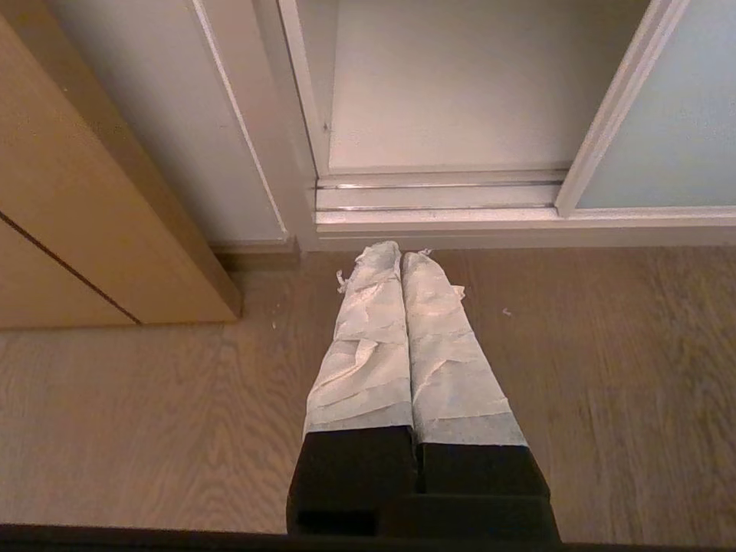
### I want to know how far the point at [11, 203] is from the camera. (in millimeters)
About 462 millimeters from the camera.

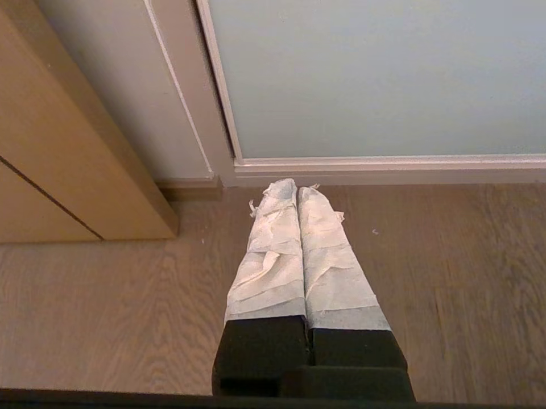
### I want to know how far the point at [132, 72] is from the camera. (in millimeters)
About 509 millimeters from the camera.

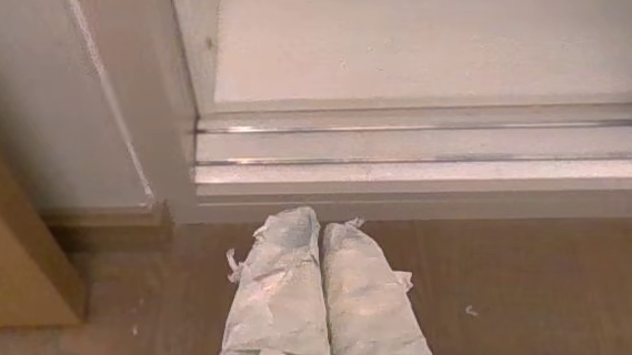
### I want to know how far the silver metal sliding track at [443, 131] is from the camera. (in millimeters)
About 817 millimeters from the camera.

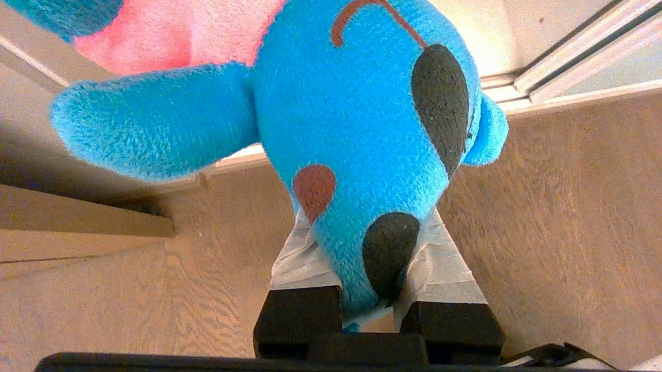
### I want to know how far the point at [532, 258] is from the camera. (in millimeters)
About 868 millimeters from the camera.

